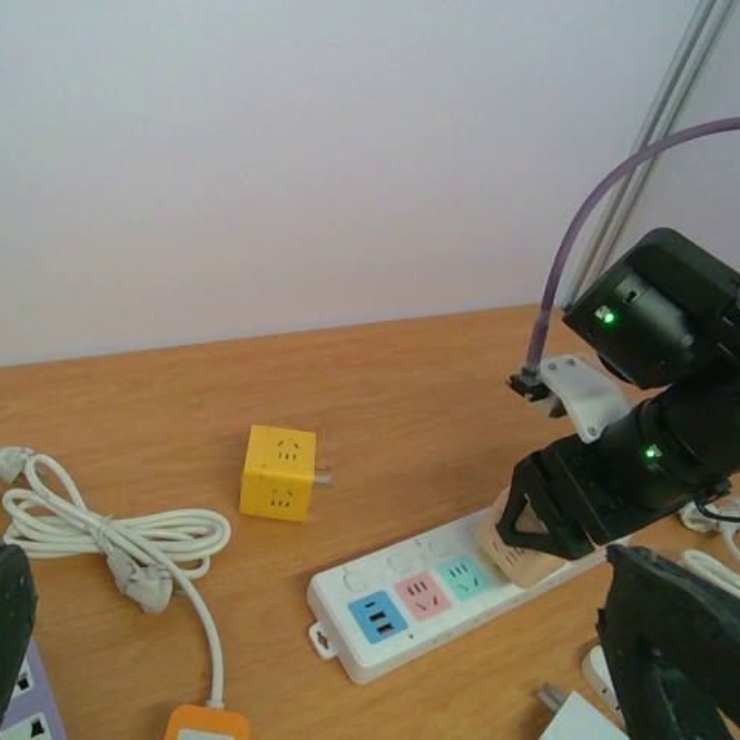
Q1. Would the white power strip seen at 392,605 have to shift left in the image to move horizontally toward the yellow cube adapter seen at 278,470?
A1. yes

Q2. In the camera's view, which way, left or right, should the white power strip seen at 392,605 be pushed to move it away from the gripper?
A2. right

